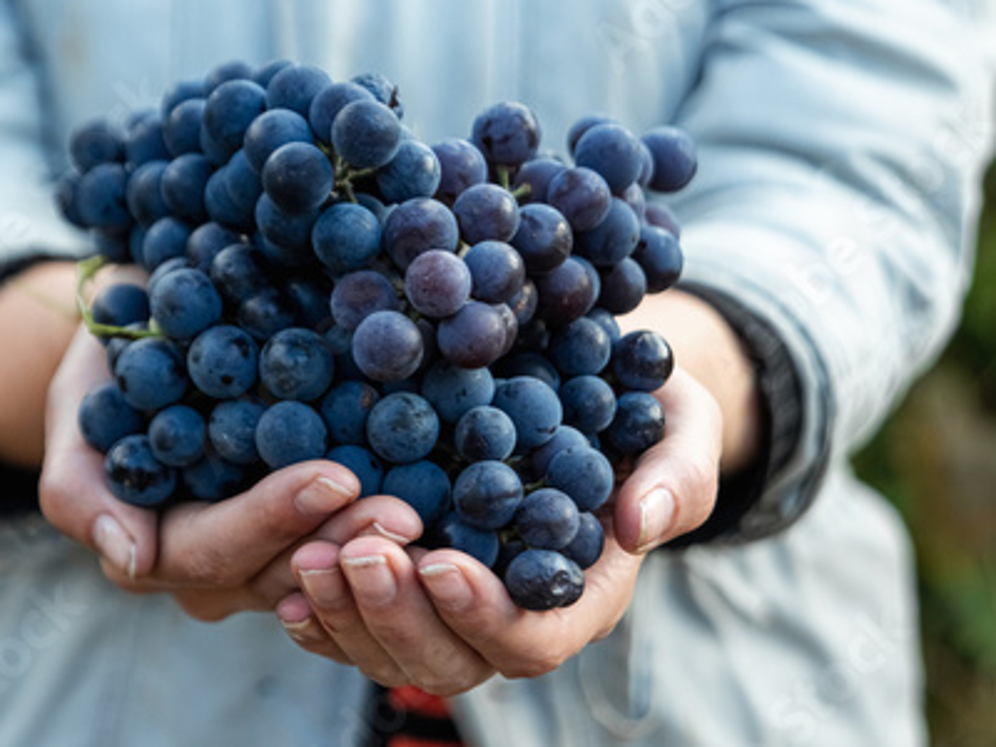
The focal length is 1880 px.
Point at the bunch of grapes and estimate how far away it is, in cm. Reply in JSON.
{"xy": [382, 307], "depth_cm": 51.8}
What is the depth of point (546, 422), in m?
0.52
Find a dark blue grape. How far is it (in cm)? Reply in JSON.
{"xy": [544, 581], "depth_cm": 51.1}
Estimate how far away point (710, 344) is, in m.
0.64
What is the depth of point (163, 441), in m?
0.54
